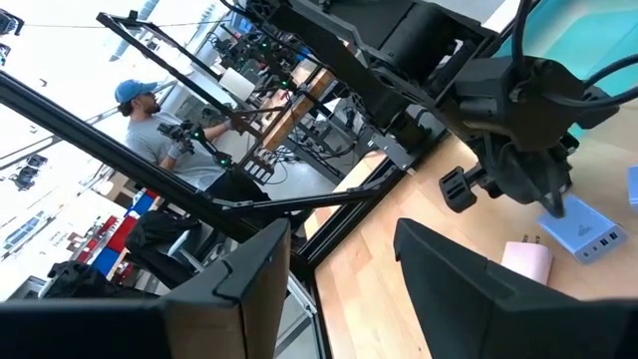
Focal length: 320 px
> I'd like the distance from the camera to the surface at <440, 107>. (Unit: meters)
approx. 0.286 meters
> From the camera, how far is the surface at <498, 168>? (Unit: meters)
approx. 0.313 meters
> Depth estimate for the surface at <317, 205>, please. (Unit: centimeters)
approx. 63.5 centimeters
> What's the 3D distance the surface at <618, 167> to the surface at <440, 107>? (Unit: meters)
approx. 0.230 meters
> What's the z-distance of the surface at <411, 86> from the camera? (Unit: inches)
approx. 11.7 inches
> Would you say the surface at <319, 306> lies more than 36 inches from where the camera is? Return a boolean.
false
